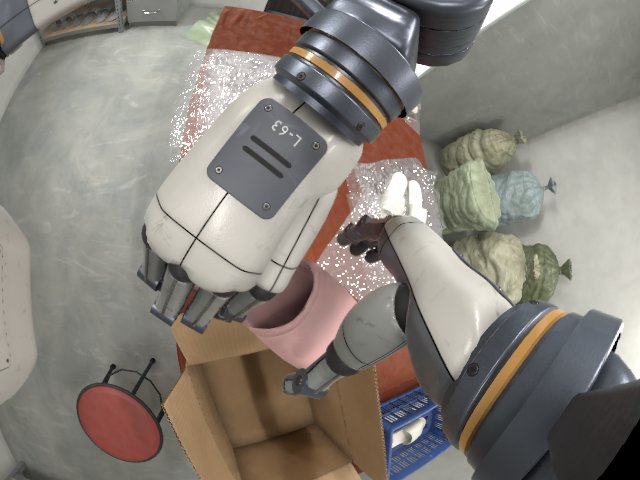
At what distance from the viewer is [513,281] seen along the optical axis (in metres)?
1.357

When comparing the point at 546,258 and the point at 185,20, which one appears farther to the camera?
the point at 546,258

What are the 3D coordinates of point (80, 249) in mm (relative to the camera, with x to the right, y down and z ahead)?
(-1232, 49, 837)

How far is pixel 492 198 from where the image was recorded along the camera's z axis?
4.413 ft

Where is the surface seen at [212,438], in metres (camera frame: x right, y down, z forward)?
(-0.195, 0.360, 0.313)

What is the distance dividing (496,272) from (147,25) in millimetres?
3282

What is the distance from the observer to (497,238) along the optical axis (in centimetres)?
150.7

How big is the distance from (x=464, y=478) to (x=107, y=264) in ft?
10.088

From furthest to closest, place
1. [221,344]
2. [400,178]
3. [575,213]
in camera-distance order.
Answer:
[575,213]
[400,178]
[221,344]

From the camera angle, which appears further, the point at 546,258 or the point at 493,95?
the point at 546,258

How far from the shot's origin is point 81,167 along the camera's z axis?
0.867 m

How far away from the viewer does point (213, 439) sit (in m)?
0.316

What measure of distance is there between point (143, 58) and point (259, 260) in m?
1.998

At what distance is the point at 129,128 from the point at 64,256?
0.802m

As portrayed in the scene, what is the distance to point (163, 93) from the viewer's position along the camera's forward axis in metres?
1.124

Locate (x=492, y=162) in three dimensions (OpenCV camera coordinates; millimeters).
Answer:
(1472, -661, 1668)

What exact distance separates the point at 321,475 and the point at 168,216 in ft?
2.116

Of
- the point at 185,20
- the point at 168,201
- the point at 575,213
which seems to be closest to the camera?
the point at 168,201

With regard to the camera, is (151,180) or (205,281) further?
(151,180)

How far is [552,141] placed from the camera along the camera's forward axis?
5.080ft

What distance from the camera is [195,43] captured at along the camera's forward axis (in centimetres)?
124.2

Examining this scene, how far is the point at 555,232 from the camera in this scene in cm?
162.5

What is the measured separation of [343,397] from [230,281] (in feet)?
1.495
